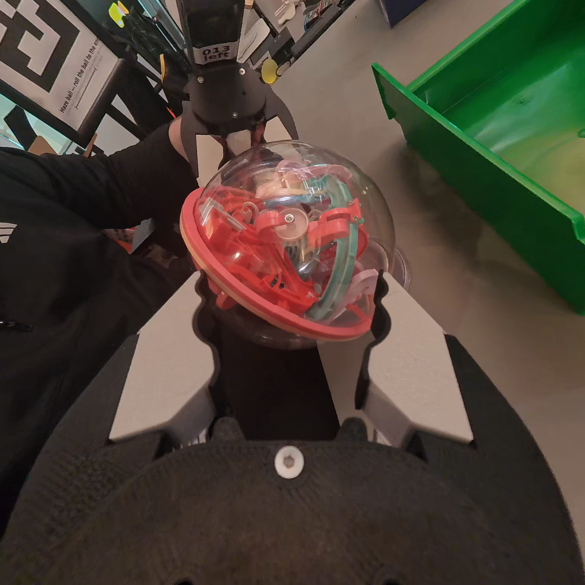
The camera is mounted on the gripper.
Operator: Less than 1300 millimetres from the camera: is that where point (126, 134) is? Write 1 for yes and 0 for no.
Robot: 0
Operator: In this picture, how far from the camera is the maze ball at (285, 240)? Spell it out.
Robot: one hundred thirty-nine millimetres
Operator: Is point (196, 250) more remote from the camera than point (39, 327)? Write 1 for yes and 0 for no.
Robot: 0
